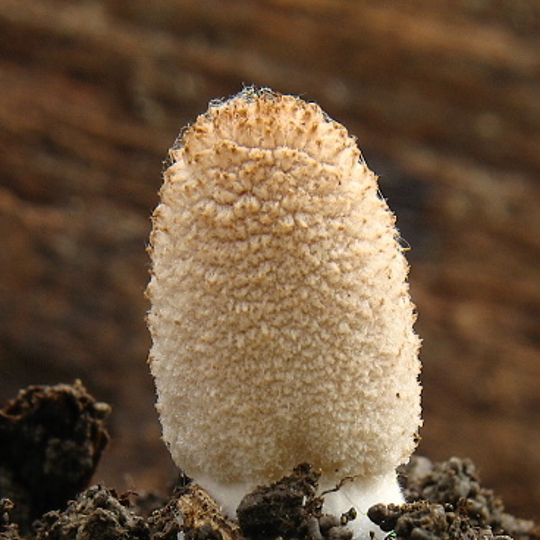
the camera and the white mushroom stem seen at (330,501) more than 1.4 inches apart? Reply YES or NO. YES
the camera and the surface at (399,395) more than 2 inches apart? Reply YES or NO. YES
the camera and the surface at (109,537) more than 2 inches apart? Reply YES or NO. YES
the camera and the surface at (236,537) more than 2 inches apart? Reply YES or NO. YES
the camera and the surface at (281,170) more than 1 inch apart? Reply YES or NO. YES
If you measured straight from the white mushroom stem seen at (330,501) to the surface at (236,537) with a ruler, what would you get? ~0.6 centimeters
